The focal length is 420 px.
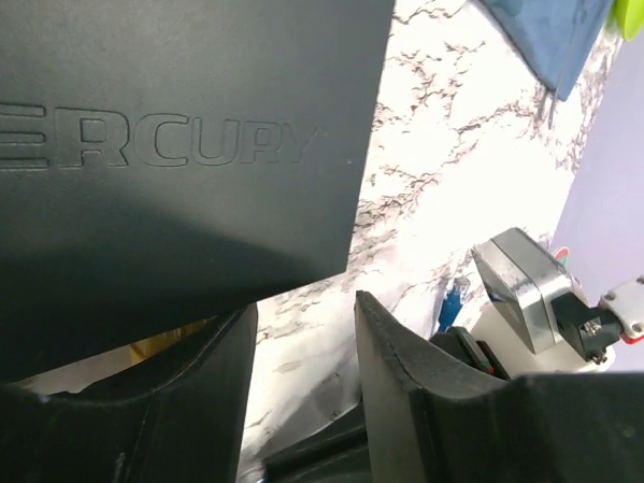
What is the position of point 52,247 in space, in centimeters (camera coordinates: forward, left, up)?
(8.5, 5.5, -0.1)

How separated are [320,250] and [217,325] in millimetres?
54

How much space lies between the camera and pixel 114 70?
8.4 cm

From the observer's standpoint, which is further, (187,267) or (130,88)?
(187,267)

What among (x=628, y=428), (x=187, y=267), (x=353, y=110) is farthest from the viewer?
(x=353, y=110)

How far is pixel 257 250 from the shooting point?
128mm

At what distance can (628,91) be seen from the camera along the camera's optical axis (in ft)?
1.830

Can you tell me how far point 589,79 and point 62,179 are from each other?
0.536 m

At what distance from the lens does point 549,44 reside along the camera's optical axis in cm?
29.9

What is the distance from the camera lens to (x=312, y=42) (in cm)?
11.8

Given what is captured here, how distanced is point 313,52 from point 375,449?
0.335 ft

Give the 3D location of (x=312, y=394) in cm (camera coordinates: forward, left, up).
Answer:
(23.1, 0.5, -8.4)

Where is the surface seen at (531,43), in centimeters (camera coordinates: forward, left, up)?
(27.0, -13.4, 12.7)

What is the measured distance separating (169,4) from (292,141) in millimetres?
48

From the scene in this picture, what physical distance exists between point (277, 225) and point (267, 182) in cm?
1.5

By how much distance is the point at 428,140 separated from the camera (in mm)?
234

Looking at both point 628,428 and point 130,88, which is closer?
point 628,428

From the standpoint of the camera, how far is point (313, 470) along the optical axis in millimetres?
193

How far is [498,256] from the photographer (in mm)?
188

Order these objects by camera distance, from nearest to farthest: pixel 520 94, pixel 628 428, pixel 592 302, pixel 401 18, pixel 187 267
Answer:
pixel 628 428
pixel 187 267
pixel 401 18
pixel 520 94
pixel 592 302

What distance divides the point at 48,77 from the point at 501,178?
336 mm

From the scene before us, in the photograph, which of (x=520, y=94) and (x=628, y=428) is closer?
(x=628, y=428)

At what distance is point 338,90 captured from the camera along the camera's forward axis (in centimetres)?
13.2
